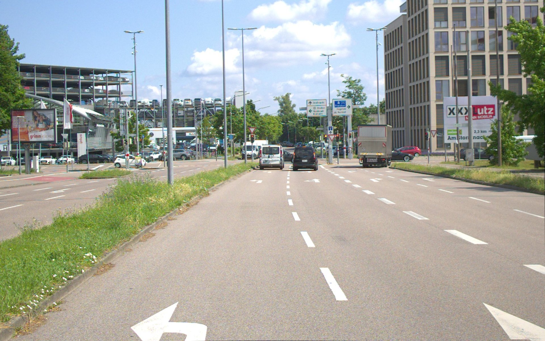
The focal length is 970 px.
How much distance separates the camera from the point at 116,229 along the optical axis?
16.1 m

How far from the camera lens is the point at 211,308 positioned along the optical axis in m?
9.65

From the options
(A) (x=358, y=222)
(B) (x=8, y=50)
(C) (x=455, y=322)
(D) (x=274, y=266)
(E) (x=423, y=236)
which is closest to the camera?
(C) (x=455, y=322)

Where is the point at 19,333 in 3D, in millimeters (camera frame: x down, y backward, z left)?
(1347, -7947, 2056)

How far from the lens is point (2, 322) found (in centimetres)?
788

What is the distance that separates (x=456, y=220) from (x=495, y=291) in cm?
1167

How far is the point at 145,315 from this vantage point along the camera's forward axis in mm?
9251

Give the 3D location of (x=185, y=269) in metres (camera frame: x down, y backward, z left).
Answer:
(1.37, -13.11, 1.15)

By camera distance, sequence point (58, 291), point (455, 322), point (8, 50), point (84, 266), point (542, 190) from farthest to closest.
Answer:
point (8, 50)
point (542, 190)
point (84, 266)
point (58, 291)
point (455, 322)

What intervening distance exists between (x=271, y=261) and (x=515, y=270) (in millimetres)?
3404

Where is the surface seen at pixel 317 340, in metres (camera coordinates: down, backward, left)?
(1.45, -8.19, -0.39)

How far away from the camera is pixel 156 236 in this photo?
18007 mm

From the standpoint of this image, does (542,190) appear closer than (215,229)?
No

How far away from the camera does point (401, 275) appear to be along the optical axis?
12.5 meters

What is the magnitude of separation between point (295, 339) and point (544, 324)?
7.96 feet

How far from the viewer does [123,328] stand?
8.62 metres

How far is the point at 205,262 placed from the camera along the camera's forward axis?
1394cm

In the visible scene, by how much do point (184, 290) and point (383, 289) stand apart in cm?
232

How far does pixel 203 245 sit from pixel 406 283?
5.46 m

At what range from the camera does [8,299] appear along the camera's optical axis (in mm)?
8399

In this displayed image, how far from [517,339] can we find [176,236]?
1070 centimetres

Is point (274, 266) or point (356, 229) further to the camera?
point (356, 229)

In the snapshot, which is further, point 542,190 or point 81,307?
point 542,190
